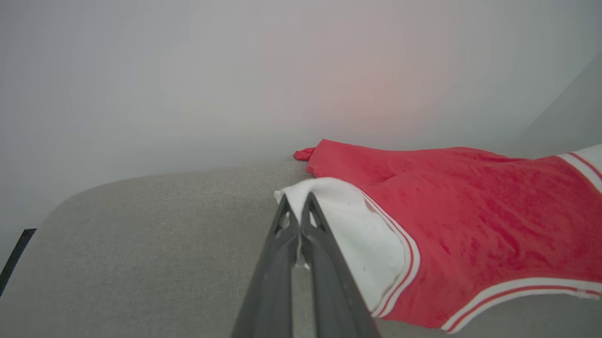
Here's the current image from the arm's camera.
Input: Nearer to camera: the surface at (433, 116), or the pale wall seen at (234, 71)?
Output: pale wall seen at (234, 71)
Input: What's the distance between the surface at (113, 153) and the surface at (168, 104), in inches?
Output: 6.7
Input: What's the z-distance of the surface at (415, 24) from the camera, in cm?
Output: 32.7
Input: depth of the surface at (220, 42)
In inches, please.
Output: 12.3
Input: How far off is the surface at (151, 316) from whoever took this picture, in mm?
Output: 205
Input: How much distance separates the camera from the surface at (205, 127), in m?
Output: 0.415
